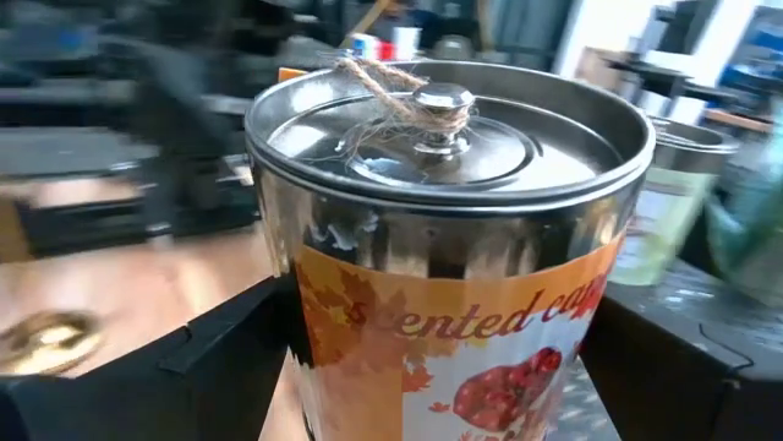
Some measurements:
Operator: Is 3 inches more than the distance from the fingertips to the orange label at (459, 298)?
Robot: Yes
